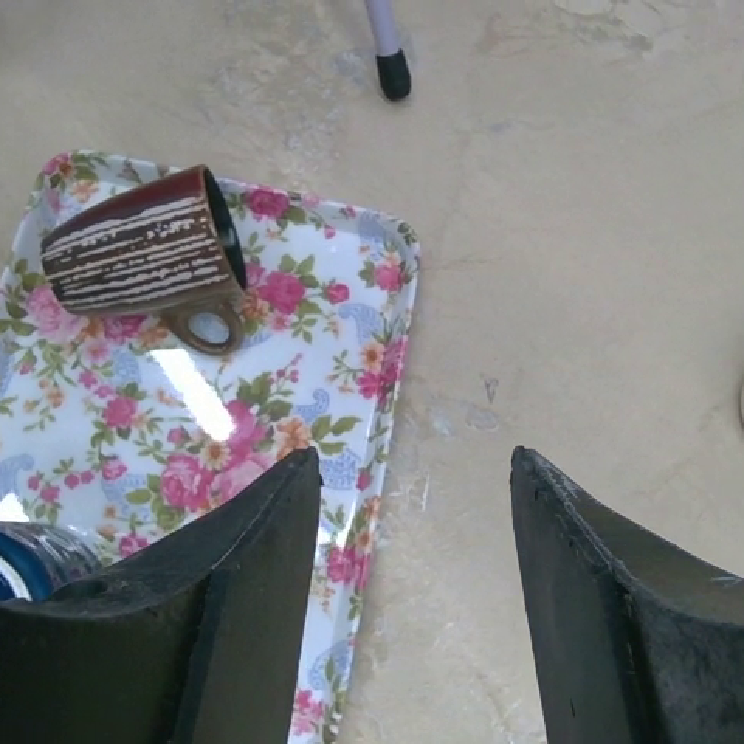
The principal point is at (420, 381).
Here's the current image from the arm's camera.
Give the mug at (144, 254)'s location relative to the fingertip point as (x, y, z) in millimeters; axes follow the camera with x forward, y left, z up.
[163, 126, 85]
